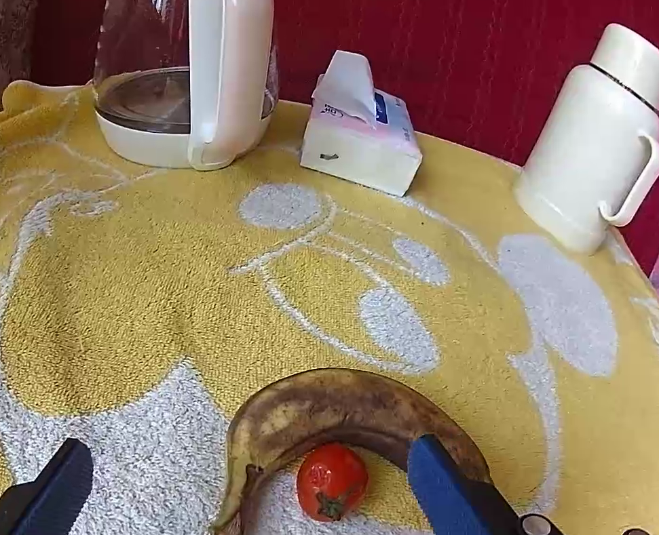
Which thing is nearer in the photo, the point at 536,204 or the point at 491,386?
the point at 491,386

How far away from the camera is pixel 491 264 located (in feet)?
0.99

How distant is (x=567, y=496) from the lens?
0.17 metres

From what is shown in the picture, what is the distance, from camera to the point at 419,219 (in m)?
0.32

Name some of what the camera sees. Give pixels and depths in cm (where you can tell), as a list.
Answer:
- glass kettle [186, 47]
- brown overripe banana [343, 409]: 15.4 cm
- tissue pack [356, 142]: 31.5 cm
- small red tomato [332, 482]: 13.0 cm
- cream thermos [594, 142]

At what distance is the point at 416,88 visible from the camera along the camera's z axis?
2.667ft

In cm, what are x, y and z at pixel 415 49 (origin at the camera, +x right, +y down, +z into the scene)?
(19.4, -45.3, 77.4)

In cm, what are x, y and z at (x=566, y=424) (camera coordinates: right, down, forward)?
(14.9, 8.7, 21.2)

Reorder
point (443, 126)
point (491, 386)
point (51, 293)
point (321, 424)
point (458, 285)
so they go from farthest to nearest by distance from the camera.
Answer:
point (443, 126)
point (458, 285)
point (491, 386)
point (51, 293)
point (321, 424)

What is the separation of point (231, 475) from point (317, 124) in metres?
0.26

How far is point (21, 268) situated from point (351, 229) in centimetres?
20.1

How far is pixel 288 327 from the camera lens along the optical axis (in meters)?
0.20

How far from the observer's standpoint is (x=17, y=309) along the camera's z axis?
156mm

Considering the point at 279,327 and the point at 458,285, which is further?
the point at 458,285

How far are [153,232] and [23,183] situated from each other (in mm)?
112

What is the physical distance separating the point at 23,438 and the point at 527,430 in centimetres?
24.6

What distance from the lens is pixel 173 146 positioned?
277mm

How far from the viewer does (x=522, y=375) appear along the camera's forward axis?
0.754 feet
